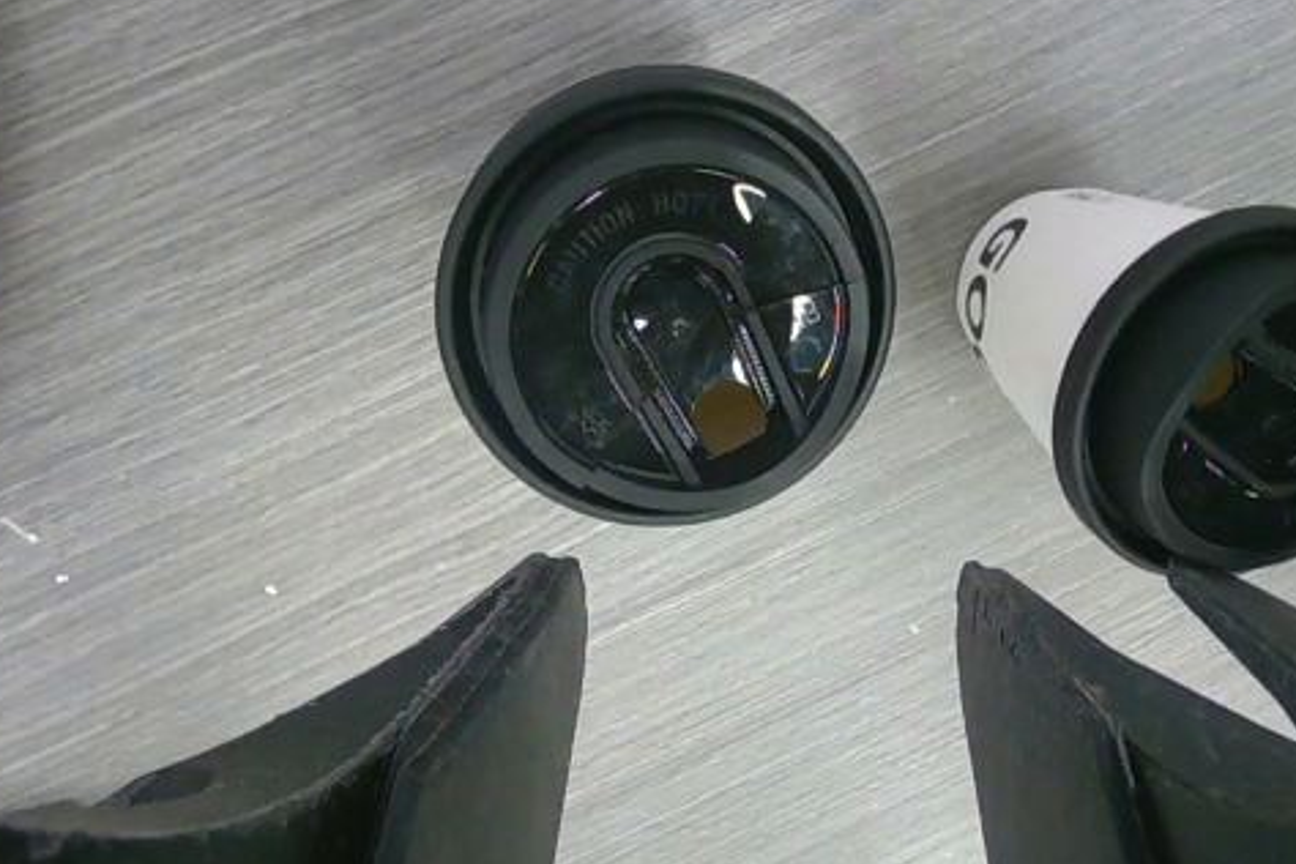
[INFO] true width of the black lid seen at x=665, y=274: 9cm.
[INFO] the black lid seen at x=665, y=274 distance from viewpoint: 19cm.
